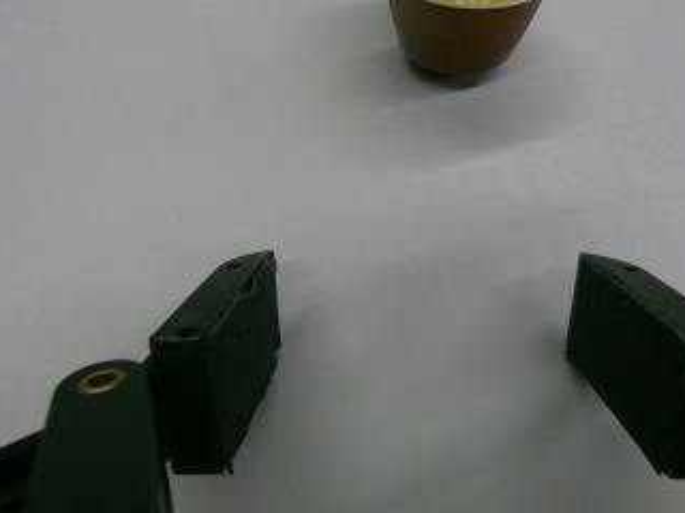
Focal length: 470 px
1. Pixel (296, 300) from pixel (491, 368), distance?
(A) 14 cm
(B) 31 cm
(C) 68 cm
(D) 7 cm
(D)
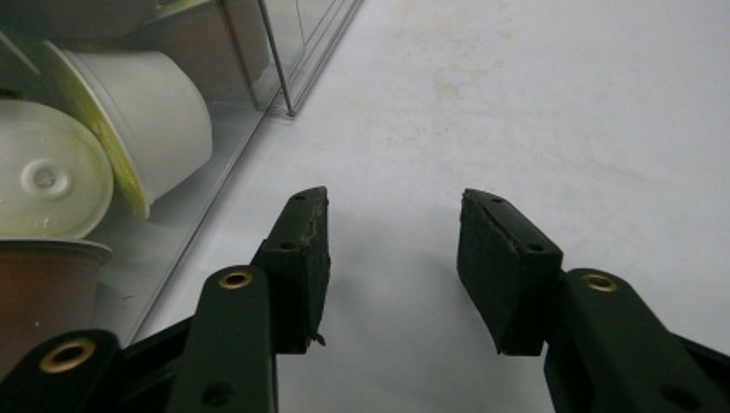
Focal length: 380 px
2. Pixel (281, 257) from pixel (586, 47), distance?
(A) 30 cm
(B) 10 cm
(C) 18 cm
(C)
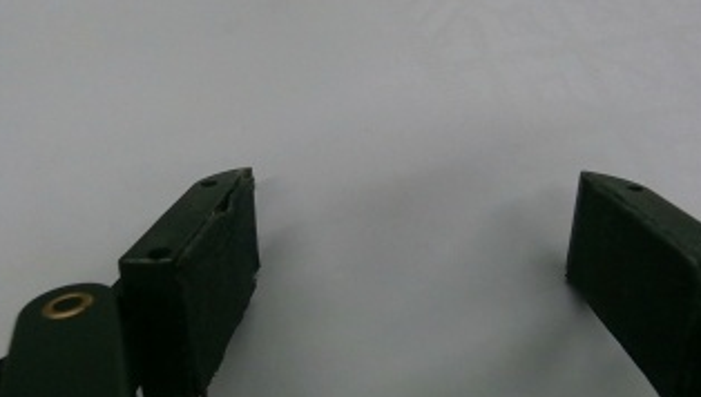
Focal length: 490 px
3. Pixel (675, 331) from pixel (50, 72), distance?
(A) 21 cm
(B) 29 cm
(A)
